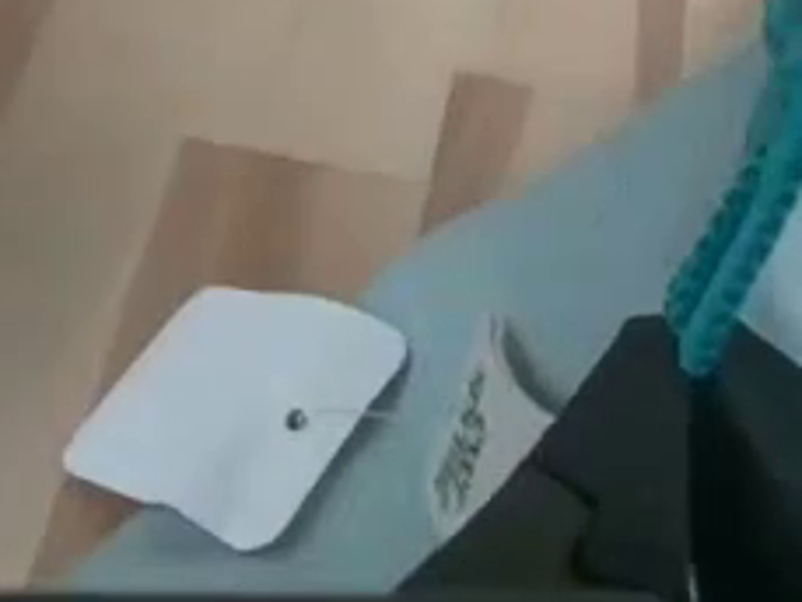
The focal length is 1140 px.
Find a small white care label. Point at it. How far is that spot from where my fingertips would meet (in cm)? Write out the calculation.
Where the fingertips would meet: at (664, 358), depth ≈ 10.9 cm
Small white care label: at (218, 425), depth ≈ 17.3 cm
Forward = object depth - fingertip depth = 17.3 - 10.9 = 6.4 cm
Right of the fingertips ≈ -6.1 cm
Down from the fingertips ≈ 2.1 cm
Total distance = √(forward² + right² + down²) = √(6.4² + (-6.1)² + 2.1²) = 9.1 cm
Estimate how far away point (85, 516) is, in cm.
16.3
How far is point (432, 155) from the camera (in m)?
0.206
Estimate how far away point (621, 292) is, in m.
0.195
